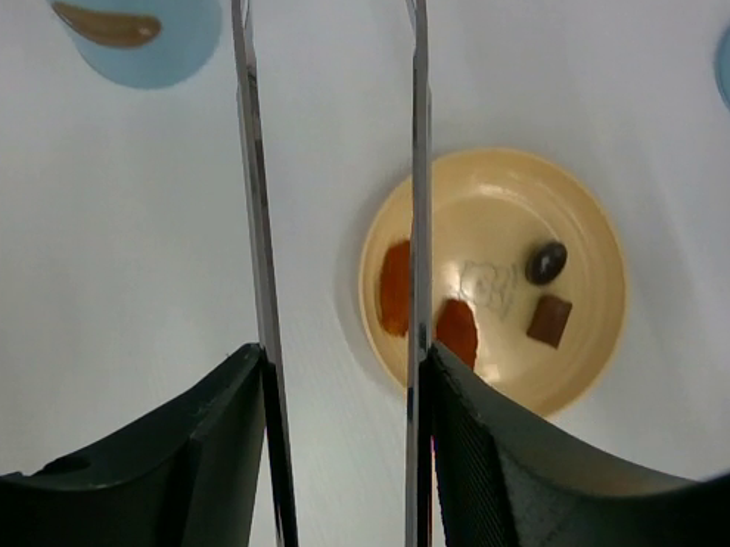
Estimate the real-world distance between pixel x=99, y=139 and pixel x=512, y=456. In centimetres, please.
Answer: 39.6 centimetres
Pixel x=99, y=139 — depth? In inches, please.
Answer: 15.5 inches
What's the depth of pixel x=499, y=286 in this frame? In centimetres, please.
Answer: 43.2 centimetres
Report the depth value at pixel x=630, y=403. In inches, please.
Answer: 17.6 inches
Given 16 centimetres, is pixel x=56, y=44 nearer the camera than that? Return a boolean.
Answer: False
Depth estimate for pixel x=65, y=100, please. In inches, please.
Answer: 15.5 inches
